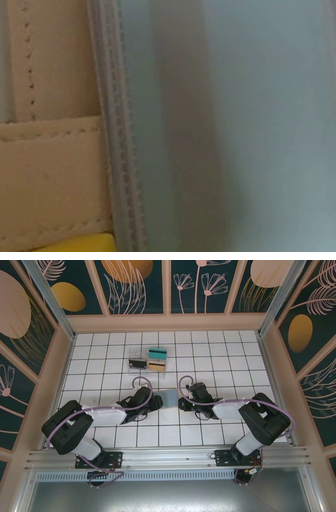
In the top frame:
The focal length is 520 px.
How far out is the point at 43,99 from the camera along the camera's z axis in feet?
0.349

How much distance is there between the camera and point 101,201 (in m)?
0.110

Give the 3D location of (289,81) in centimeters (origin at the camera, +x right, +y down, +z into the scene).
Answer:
(2.9, -1.0, 12.0)

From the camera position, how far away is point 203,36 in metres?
0.110

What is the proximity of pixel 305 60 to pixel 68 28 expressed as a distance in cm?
5.6

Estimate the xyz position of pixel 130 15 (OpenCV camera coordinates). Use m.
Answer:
(-0.008, -0.022, 0.104)

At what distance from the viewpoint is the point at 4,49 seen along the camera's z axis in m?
0.103

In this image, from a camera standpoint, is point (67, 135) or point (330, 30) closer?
point (67, 135)

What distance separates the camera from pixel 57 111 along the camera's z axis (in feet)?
0.353

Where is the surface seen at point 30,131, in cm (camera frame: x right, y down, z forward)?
(-2.6, 0.1, 10.5)

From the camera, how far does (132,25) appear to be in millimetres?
104

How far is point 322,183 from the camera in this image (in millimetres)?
125

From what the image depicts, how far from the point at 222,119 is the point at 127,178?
24 millimetres

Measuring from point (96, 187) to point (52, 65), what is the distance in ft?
0.086

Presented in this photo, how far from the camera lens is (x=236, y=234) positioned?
0.114 metres

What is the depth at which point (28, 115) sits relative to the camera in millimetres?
105

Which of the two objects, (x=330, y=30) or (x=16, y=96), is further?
(x=330, y=30)

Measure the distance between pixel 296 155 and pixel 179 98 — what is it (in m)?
0.033
